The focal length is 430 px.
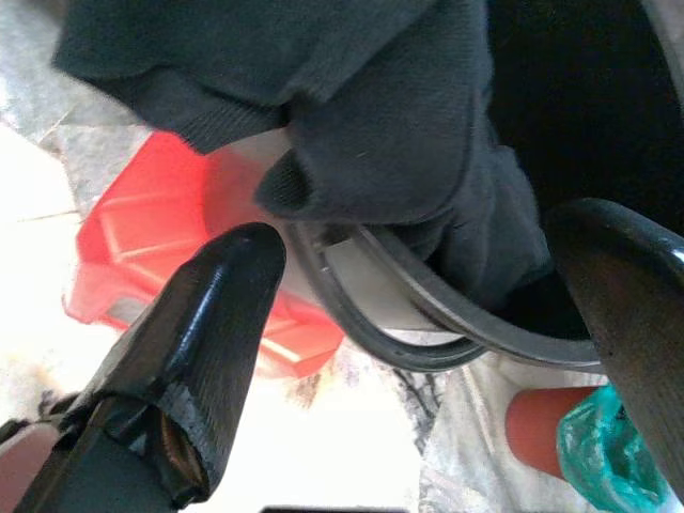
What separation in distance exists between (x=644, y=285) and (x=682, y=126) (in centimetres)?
31.0

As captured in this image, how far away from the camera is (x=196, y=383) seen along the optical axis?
61mm

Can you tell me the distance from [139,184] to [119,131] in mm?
489

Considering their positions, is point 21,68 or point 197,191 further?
point 21,68

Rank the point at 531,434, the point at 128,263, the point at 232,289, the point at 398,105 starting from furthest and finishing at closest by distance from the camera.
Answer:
the point at 531,434 > the point at 128,263 > the point at 398,105 > the point at 232,289

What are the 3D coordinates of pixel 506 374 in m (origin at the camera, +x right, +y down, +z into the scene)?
(0.417, 0.312, 1.096)

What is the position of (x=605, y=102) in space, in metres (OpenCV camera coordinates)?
(0.204, -0.117, 0.333)

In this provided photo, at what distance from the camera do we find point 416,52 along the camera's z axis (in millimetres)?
116

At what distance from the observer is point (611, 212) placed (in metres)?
0.09

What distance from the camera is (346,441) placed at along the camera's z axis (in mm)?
866

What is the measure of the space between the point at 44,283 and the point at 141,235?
44.6cm

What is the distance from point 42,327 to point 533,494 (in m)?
1.13

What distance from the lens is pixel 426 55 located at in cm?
11.7

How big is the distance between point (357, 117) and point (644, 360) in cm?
8.5

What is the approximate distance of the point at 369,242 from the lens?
0.15 meters

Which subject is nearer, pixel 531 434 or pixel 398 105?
pixel 398 105

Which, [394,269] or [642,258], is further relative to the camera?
[394,269]

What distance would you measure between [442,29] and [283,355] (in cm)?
34.7

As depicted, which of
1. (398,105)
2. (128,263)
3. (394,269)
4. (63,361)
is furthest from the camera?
(63,361)

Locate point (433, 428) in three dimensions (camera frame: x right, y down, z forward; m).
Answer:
(0.205, 0.397, 0.972)

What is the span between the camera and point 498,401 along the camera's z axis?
107.0 centimetres

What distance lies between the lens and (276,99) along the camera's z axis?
10.4cm

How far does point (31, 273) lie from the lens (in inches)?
27.06
